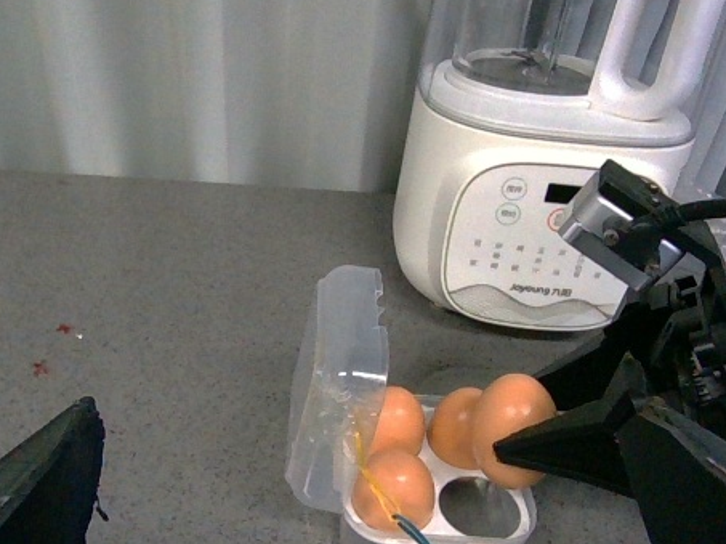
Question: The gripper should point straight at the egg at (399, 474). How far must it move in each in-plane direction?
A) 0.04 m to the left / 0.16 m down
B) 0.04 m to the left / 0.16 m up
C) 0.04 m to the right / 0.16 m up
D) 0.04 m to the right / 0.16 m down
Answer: D)

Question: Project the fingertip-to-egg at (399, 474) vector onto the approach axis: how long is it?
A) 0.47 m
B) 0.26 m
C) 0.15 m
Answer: C)

